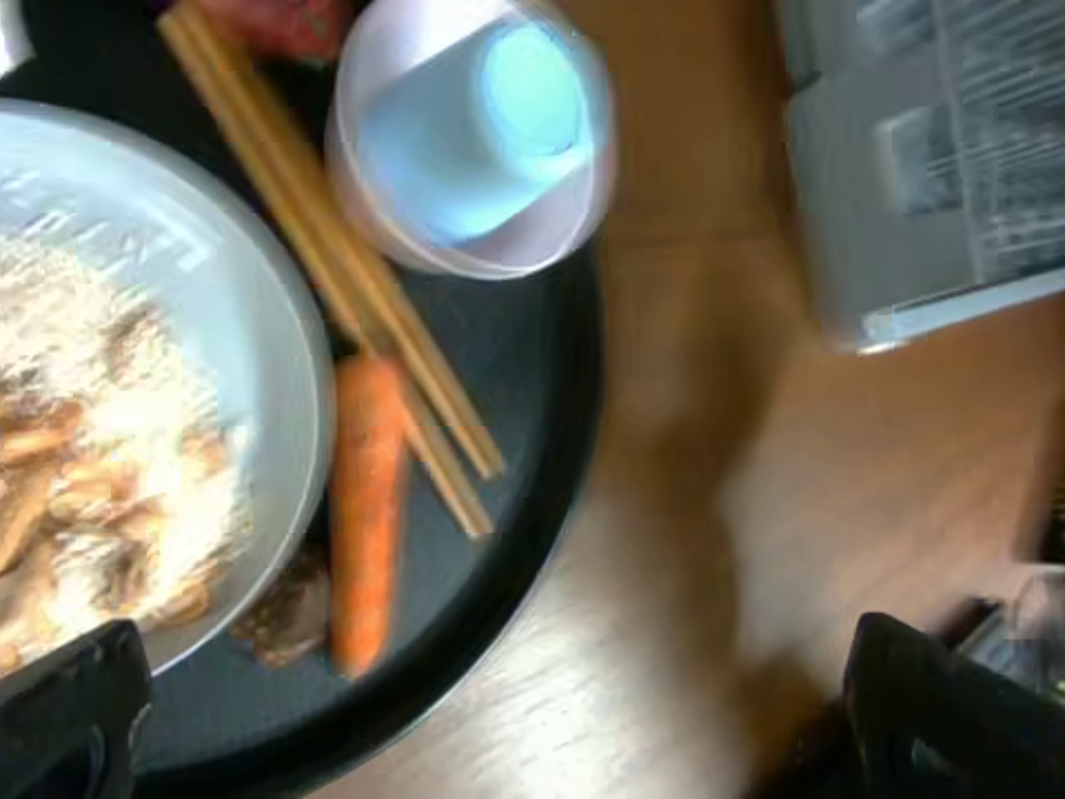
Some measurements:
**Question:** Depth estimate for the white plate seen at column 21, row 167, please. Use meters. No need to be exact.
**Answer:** 0.23 meters

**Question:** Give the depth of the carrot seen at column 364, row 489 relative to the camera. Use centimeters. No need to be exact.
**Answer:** 28 centimeters

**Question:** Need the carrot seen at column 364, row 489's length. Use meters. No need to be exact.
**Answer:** 0.12 meters

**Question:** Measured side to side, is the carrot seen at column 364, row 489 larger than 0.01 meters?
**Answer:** yep

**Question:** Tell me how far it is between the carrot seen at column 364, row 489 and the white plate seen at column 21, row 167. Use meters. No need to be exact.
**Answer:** 0.16 meters

